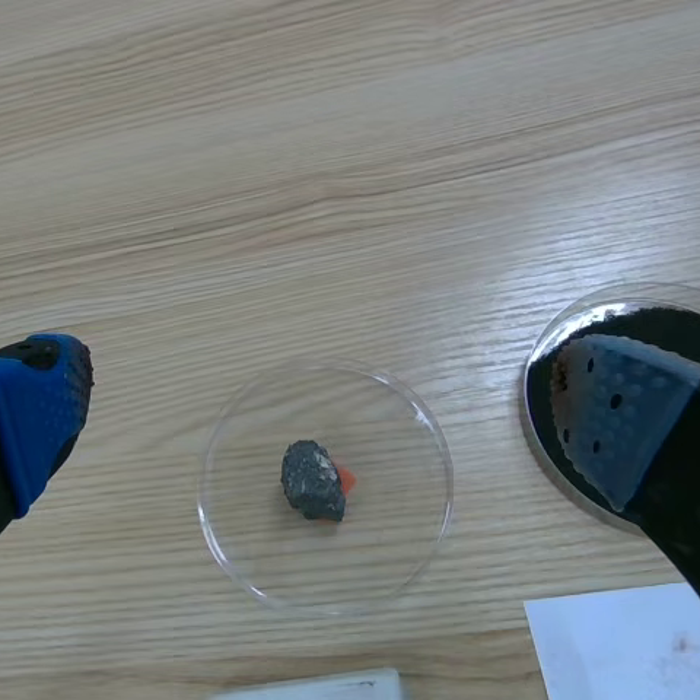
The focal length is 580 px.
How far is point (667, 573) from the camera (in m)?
0.177
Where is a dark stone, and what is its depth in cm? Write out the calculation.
Pixel: (311, 479)
Edges: (313, 442), (313, 518)
Size in the image = 518 - 442 = 76 px
True size ≈ 2.6 cm
Depth = focal length · true size / size in the image = 580 · 2.6 / 76 = 19.8 cm
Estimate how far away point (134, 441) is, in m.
0.229
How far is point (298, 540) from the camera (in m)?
0.202
